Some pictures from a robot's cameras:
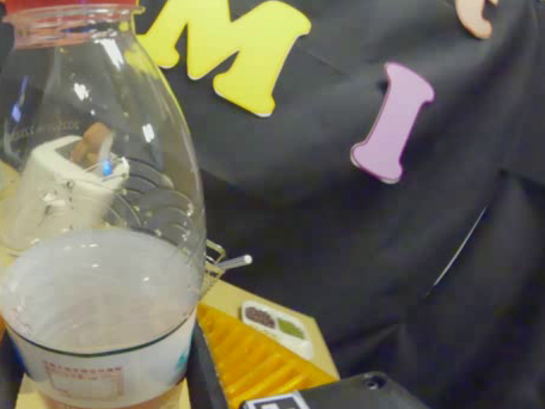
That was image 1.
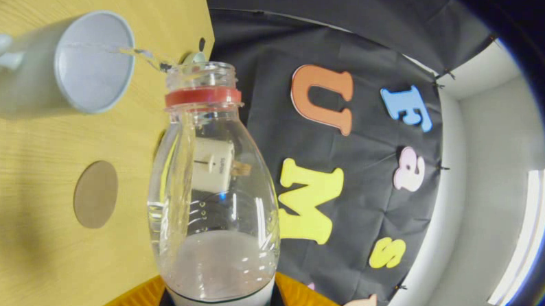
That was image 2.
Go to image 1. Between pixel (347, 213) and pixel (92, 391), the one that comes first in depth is pixel (92, 391).
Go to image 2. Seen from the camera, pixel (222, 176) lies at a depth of 8.3 centimetres.
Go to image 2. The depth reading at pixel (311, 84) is 92.9 centimetres.
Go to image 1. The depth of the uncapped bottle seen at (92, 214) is 7.6 centimetres.
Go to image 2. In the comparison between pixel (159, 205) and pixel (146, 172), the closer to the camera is pixel (159, 205).
